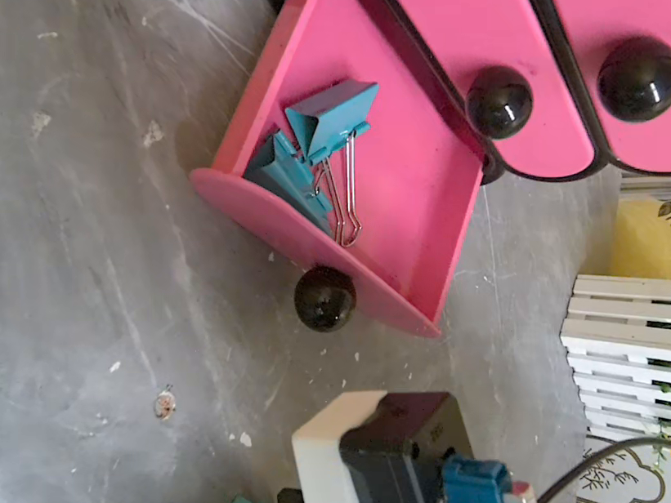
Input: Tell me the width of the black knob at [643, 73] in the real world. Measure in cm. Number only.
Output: 3.0
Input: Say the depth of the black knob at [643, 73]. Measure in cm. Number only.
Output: 21.1
